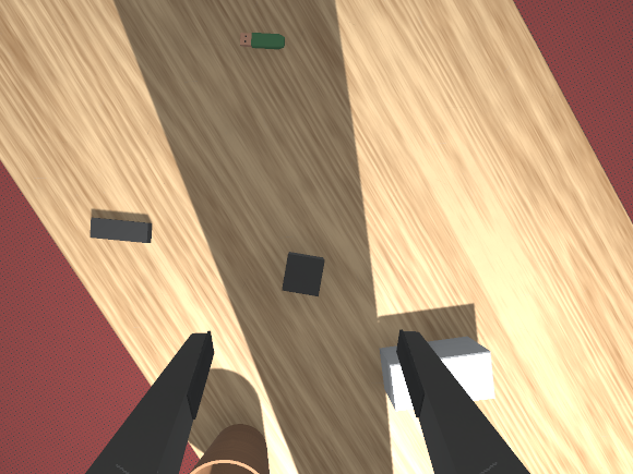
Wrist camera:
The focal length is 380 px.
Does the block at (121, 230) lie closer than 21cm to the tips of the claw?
No.
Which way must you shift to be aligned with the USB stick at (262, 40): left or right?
Left.
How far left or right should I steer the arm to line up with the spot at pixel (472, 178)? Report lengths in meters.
Right by 0.186m.
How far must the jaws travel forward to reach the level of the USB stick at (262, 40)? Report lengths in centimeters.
Approximately 35.8cm.
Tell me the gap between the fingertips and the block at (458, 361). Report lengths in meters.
Approximately 0.298m.
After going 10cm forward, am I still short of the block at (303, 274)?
Yes.
